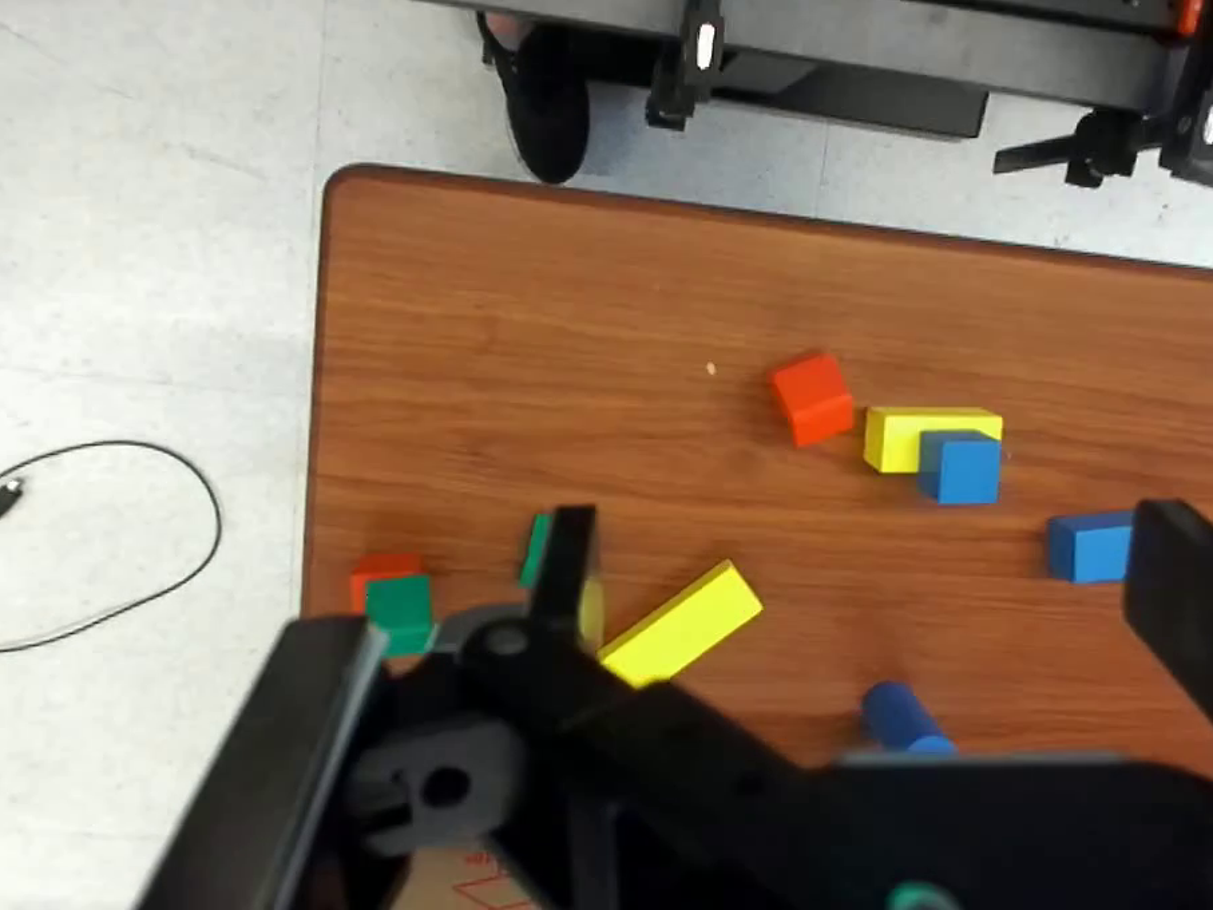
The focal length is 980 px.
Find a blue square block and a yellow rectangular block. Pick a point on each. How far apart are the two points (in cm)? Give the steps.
Blue square block: at (1085, 537), depth ≈ 51.4 cm
Yellow rectangular block: at (686, 626), depth ≈ 50.7 cm
Difference across the image ≈ 21.3 cm
Depth difference = 51.4 - 50.7 = 0.7 cm
Distance = sqrt(difference across the image^2 + depth difference^2) = sqrt(21.3^2 + 0.7^2) = 21.3 cm
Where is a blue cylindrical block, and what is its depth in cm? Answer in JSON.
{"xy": [900, 724], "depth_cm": 51.0}
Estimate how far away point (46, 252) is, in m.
1.142
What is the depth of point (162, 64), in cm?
112.0
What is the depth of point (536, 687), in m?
0.109
